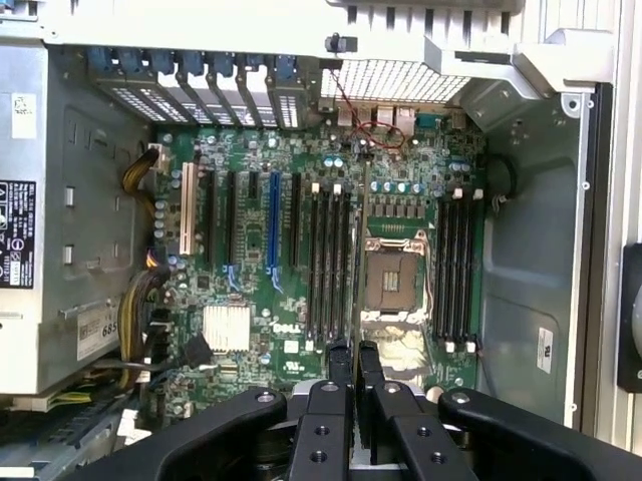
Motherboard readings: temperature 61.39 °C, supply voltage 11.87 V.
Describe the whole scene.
An open computer case is seen from above, with a green motherboard inside and a metal power supply on the left. A processor socket sits between two groups of dark memory slots, and bundled cables run down the left side. A black gripper reaches in from the bottom edge.

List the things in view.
There is a green motherboard, a processor socket, memory slots, expansion slots, a silver heatsink, a power supply, cables, a metal case and a black gripper.

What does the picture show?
It shows a black gripper over the green motherboard of an open desktop computer.

Answer this for the image: the spot at 243,315 closer to the camera than the spot at 150,89?
no

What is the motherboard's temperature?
The motherboard's temperature is 61.39 °C.

